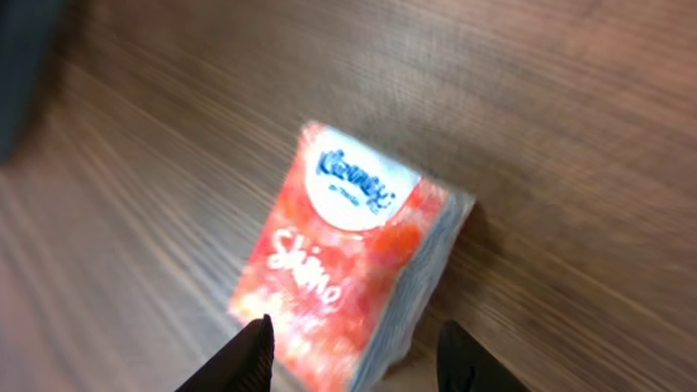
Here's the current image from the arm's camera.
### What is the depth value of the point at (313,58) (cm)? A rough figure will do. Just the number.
16

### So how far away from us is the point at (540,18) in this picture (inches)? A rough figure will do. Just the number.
5

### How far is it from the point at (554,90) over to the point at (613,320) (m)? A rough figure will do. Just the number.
0.07

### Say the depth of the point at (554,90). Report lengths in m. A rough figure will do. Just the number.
0.12

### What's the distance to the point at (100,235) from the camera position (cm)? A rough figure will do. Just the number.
22

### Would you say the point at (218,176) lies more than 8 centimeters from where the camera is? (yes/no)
Yes

